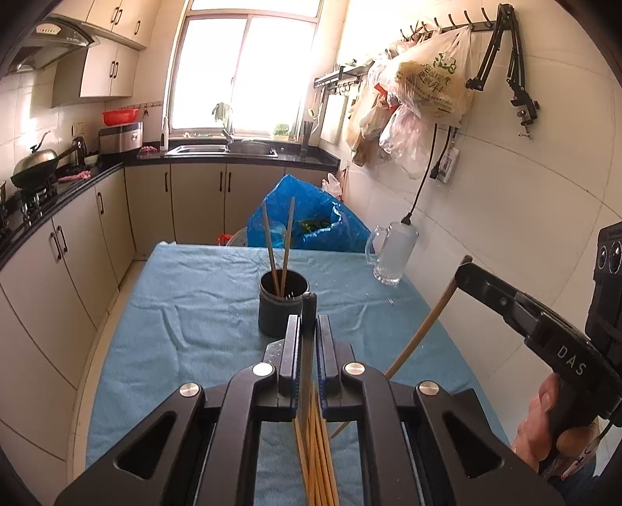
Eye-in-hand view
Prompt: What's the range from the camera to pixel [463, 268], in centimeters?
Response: That's 13.0 cm.

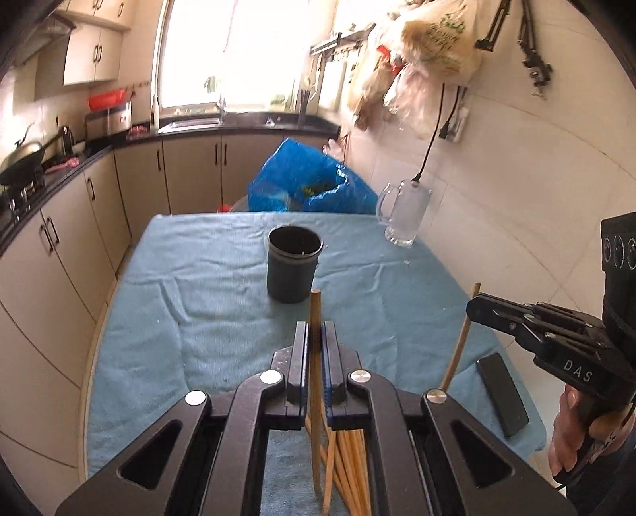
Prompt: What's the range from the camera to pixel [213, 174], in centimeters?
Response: That's 132.2 cm.

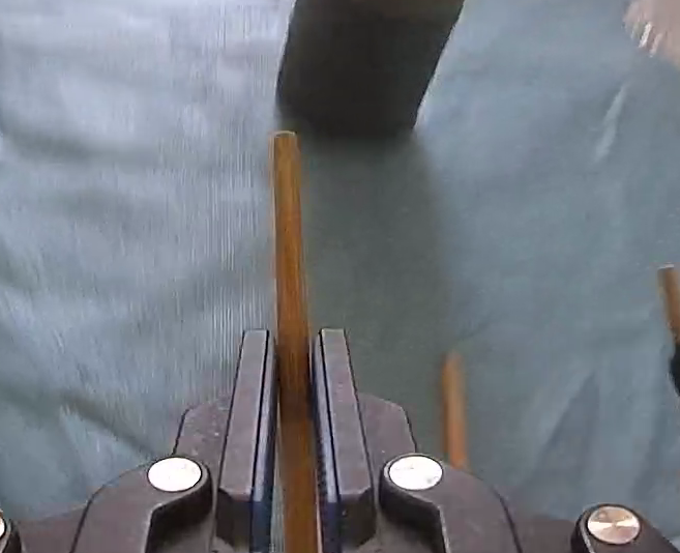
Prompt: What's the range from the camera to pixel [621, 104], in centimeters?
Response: That's 39.8 cm.

